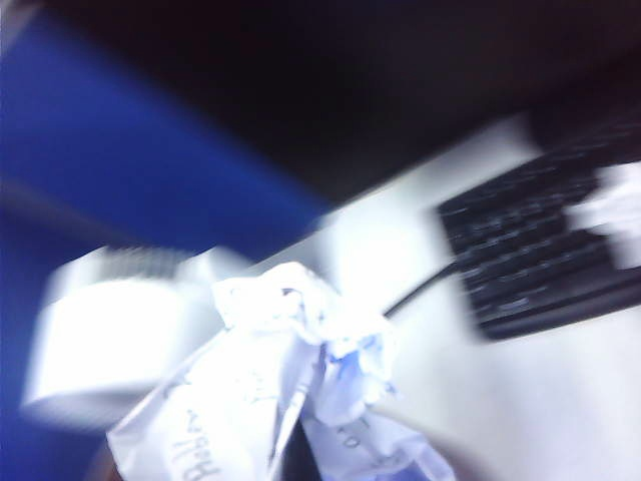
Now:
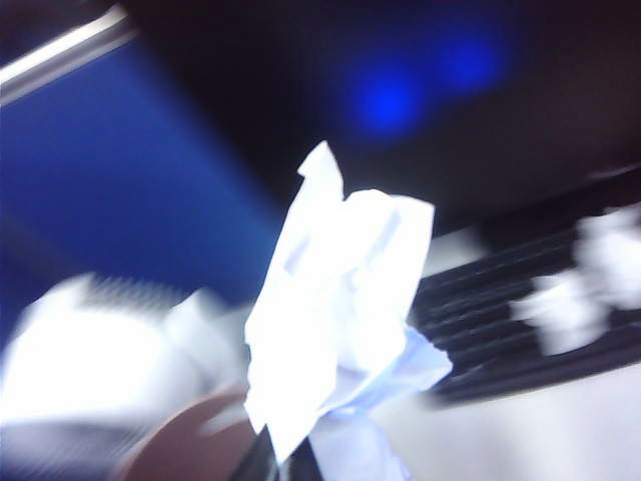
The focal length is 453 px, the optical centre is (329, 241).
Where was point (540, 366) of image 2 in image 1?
[612, 284]
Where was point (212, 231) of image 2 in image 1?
[230, 176]
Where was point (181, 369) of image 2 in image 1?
[207, 326]
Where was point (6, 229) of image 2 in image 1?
[38, 207]
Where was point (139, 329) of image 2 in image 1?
[156, 292]
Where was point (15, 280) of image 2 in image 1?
[60, 253]
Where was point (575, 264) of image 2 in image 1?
out of view
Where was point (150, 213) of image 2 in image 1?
[161, 168]
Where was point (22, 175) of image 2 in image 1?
[26, 153]
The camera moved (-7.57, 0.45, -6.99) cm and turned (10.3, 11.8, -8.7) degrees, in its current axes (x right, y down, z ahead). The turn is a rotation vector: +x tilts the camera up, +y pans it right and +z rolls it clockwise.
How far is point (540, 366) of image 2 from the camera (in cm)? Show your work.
Match in image 1: (612, 284)
Lens distortion: small
With the camera's turn undone = (612, 284) rotated by (-10.3, -11.8, 8.7) degrees = (489, 394)
Parallax in x = 489 - 540 = -51 px
Pixels from centre = 489 - 329 = 160 px
Depth = (focal length * move right - pixels from centre * move ahead) / parallax = (453 * (-7.57) - 160 * (-6.99)) / (-51) = (-3429.21 - (-1118.4)) / (-51) = -2310.81 / (-51) = 45.3 cm
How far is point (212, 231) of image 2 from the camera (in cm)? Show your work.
Match in image 1: (230, 176)
Lens distortion: small
With the camera's turn undone = (230, 176) rotated by (-10.3, -11.8, 8.7) degrees = (134, 234)
Parallax in x = 134 - 212 = -78 px
Pixels from centre = 134 - 329 = -195 px
Depth = (focal length * move right - pixels from centre * move ahead) / parallax = (453 * (-7.57) - (-195) * (-6.99)) / (-78) = (-3429.21 - 1363.05) / (-78) = -4792.26 / (-78) = 61.4 cm
